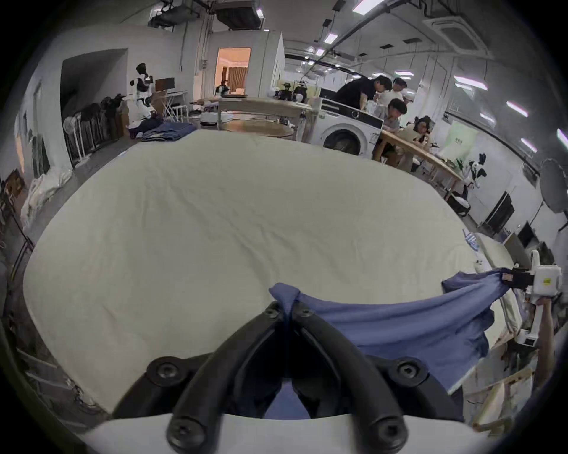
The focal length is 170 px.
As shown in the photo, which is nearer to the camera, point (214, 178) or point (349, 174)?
point (214, 178)

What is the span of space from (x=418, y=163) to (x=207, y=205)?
16.560ft

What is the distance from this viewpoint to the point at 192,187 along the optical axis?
39.3cm

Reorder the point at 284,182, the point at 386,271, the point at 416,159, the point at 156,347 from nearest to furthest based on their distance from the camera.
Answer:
the point at 156,347, the point at 386,271, the point at 284,182, the point at 416,159

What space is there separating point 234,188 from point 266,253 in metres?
0.22

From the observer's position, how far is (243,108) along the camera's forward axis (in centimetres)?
118.5

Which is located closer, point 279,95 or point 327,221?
point 327,221

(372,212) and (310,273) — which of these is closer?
(310,273)

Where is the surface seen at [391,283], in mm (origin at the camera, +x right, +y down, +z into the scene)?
(226, 119, 299)

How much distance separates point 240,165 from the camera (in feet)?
1.71

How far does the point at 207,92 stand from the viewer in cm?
417.0

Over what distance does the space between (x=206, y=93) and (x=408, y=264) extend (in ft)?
22.25

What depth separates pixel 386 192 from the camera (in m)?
0.61

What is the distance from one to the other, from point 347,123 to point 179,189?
1.36 meters

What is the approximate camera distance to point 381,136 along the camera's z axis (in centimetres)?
124.4

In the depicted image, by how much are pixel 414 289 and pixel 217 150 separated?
2.565 ft

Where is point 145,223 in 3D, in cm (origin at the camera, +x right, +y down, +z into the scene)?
(-29.8, -0.9, 28.4)

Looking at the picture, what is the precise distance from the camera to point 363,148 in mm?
1326

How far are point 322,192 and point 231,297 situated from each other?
1.274ft

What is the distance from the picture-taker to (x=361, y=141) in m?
1.28

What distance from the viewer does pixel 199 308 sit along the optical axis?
20.9cm

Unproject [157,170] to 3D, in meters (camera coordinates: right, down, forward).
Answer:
(-0.414, -0.187, 0.428)

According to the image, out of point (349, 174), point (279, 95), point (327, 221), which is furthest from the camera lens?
point (279, 95)
